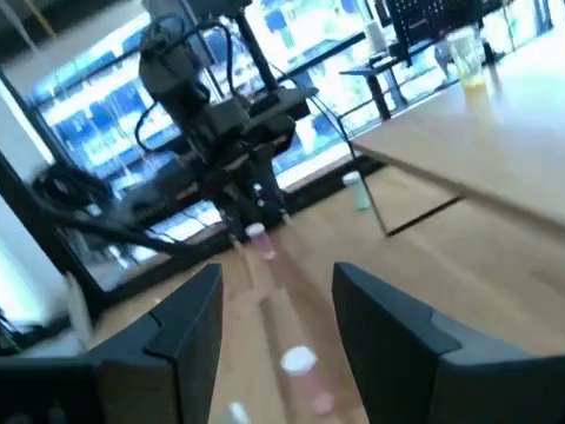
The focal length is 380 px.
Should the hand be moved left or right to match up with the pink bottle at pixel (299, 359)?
Right
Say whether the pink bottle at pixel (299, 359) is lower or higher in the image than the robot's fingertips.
Lower
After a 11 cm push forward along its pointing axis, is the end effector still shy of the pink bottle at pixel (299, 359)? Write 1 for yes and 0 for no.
1
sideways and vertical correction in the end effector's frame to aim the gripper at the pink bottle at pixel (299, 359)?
Right: 3.2 cm, down: 17.2 cm
